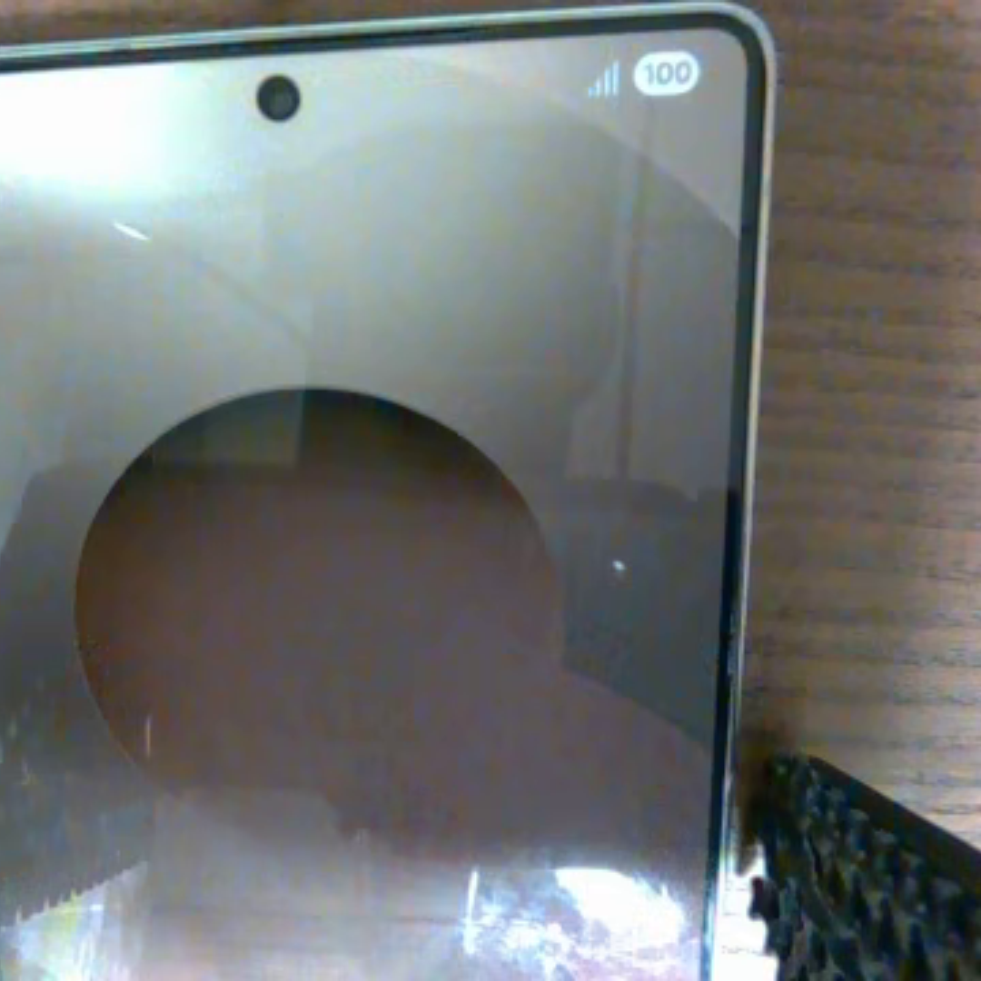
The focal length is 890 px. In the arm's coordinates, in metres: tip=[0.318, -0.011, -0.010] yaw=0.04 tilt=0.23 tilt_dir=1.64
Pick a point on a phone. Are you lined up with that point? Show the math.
Phone: pixel (306, 284)
Spot straight below the gripper: (368, 804)
Error right in the image ≈ -0.006 m
Error up in the image ≈ 0.054 m
Image right, in the arm's axes = (cos(yaw), sin(yaw)) = (cos(0.04), sin(0.04)) = (0.999, 0.040)
Image up, in the arm's axes = (-sin(yaw), cos(yaw)) = (-0.040, 0.999)
Move = error right × image right + error up × image up = -0.006 × (0.999, 0.040) + 0.054 × (-0.040, 0.999) = (-0.008, 0.054) m
Target = tip + move = (0.318, -0.011) + (-0.008, 0.054) = (0.310, 0.043) m
Distance to move = √((-0.008)² + 0.054²) = 0.055 m
Lined up (within 0.02 m)? 0.055 ≥ 0.02, so no
